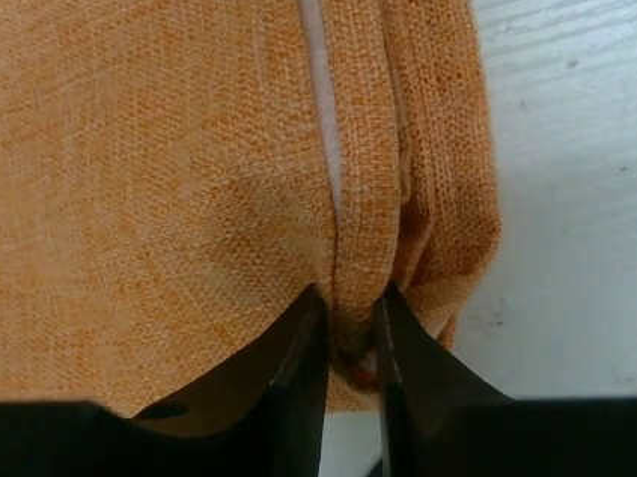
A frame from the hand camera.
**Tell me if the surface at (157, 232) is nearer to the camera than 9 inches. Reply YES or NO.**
YES

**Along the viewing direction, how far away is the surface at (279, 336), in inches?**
4.2

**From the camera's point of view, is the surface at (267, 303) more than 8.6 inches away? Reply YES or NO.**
NO

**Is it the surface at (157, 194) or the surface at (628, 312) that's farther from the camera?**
surface at (157, 194)

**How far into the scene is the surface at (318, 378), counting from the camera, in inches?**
4.6

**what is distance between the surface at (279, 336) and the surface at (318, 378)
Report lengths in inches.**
0.6

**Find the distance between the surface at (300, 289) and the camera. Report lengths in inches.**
6.5

